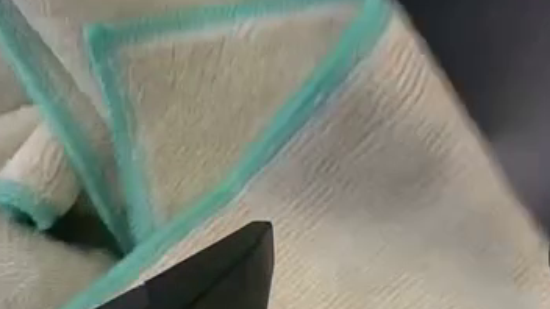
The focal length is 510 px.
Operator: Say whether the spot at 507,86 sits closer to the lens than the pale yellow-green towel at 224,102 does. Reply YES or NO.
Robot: NO.
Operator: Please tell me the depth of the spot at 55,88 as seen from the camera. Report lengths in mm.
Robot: Around 140 millimeters.
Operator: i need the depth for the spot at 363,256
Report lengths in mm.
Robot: The camera is 137 millimeters from the spot at 363,256.
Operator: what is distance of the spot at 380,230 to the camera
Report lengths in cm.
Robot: 13.5 centimeters, roughly.
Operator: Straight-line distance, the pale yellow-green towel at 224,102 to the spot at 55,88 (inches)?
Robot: That's roughly 1.7 inches.
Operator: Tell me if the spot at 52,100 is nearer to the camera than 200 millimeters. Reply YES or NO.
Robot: YES.
